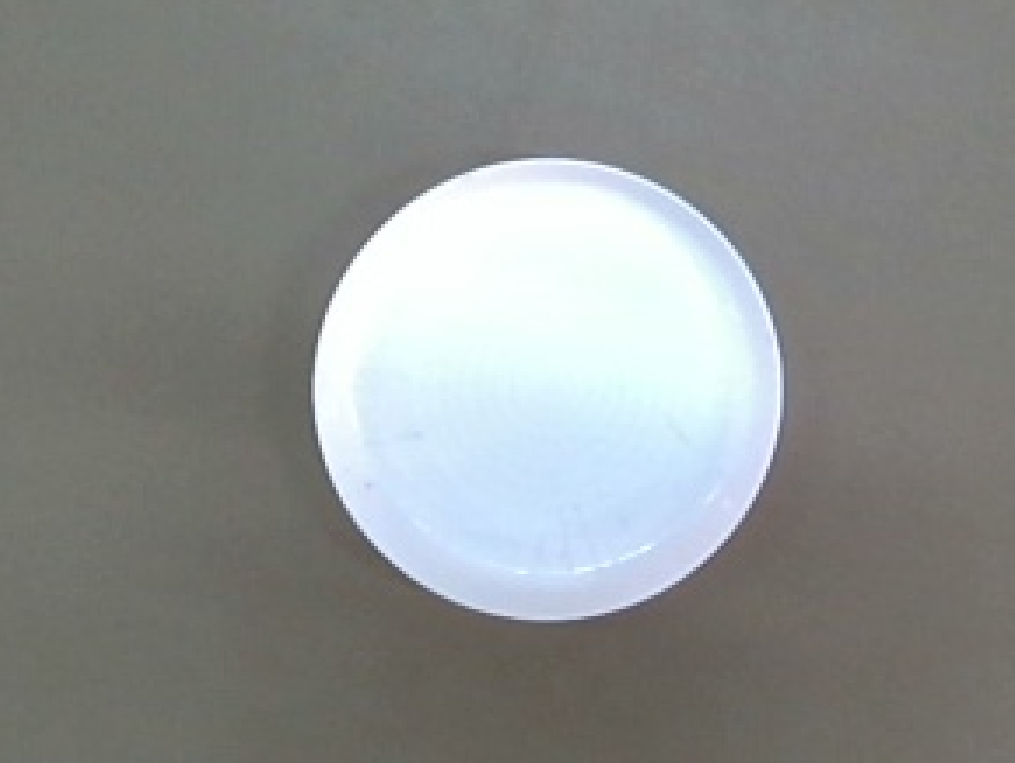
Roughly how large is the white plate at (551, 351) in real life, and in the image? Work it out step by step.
Real size ≈ 18.4 cm
Edges: (316, 388), (778, 388)
Size in the image = 778 − 316 = 462 px
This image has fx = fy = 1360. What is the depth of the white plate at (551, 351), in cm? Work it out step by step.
Distance from the camera = focal length × real size / size in the image = 1360 × 18.4 / 462 = 54.2 cm
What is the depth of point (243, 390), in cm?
54.8
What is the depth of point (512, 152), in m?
0.543
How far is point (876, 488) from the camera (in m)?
0.566
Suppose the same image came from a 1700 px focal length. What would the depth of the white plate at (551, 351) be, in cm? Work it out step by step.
Distance from the camera = focal length × real size / size in the image = 1700 × 18.4 / 462 = 67.7 cm
